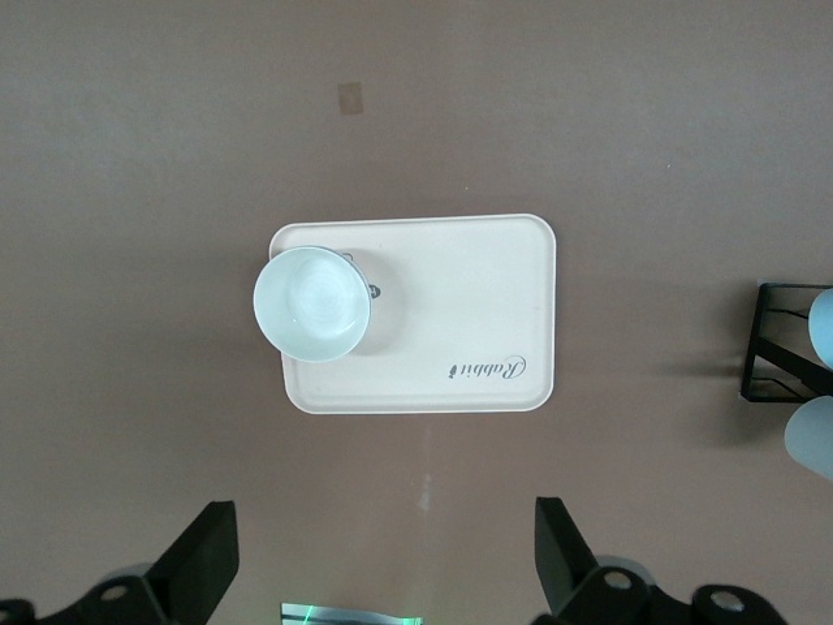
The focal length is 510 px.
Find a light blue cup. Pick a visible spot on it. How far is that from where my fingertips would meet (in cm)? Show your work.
Where the fingertips would meet: at (389, 509), depth ~ 16.4 cm
Light blue cup: at (310, 289), depth ~ 54.6 cm
Forward = object depth - fingertip depth = 54.6 - 16.4 = 38.2 cm
Right of the fingertips ~ -10.9 cm
Down from the fingertips ~ -9.3 cm
Distance = sqrt(forward**2 + right**2 + down**2) = sqrt(38.2**2 + (-10.9)**2 + (-9.3)**2) = 40.8 cm
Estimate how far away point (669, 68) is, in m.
0.482
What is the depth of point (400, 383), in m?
0.583
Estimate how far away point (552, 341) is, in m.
0.557
